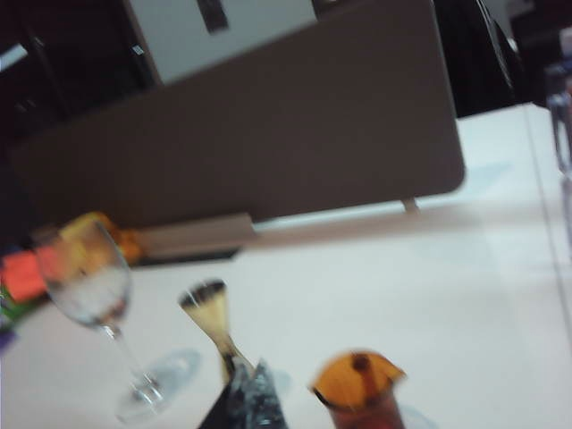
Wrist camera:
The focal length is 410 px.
What's the camera's distance to the measuring cup near 358,384?
A. 31.2 centimetres
B. 21.6 centimetres
C. 45.1 centimetres
D. 14.9 centimetres
A
Given the jigger near 215,326 and the spot at 189,97, return the one closer to the camera.
A. the spot at 189,97
B. the jigger near 215,326
B
What's the camera depth reading for the spot at 333,106?
A. 69.2 centimetres
B. 136.7 centimetres
C. 35.0 centimetres
A
